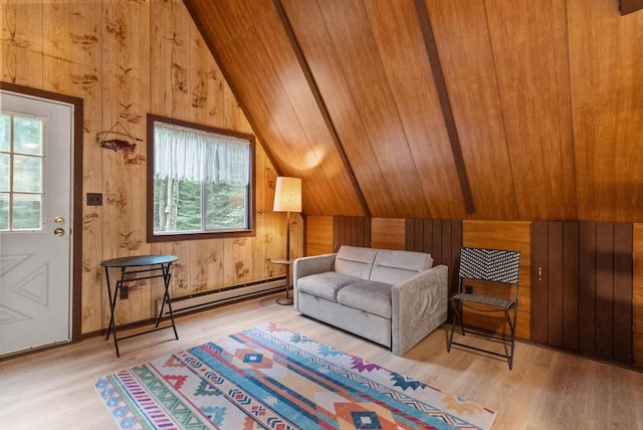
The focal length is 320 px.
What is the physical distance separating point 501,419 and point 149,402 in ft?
6.88

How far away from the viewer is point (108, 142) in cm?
300

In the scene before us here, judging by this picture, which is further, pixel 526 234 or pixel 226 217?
pixel 226 217

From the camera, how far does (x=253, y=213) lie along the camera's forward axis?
167 inches

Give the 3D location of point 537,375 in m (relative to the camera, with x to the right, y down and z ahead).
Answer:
(1.57, 1.17, 2.35)

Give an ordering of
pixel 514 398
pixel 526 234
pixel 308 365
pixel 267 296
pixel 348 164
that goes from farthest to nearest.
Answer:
pixel 267 296, pixel 348 164, pixel 526 234, pixel 308 365, pixel 514 398

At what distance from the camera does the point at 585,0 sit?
174 centimetres

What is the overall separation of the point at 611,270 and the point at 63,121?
15.2 feet

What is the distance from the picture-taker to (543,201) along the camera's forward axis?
2.72 m

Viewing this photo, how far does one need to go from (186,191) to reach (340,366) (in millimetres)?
2510

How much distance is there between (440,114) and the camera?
2592 mm

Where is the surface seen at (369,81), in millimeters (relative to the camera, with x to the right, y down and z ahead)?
(409, -1141, 2771)

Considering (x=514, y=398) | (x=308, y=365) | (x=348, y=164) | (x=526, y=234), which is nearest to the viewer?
(x=514, y=398)

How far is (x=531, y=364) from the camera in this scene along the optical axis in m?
2.52

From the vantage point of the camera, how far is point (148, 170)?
330cm

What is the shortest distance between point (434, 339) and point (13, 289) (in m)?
3.55

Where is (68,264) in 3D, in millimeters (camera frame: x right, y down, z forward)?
(-2184, 430, 2795)

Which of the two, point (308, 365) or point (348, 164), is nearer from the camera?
point (308, 365)

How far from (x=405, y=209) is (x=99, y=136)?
312 centimetres

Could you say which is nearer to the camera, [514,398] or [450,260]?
[514,398]

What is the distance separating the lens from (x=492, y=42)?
83.0 inches

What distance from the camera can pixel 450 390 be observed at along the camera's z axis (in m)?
2.15

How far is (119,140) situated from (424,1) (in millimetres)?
2861
